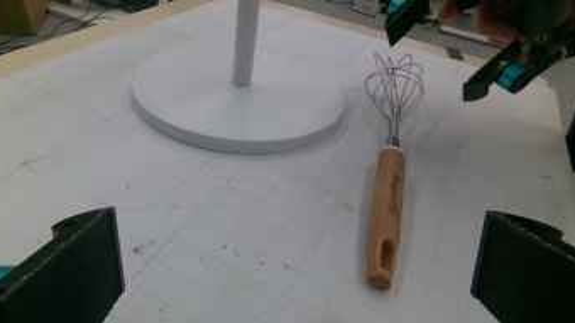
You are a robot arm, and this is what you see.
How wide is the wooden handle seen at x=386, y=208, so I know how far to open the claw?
Approx. 19 millimetres
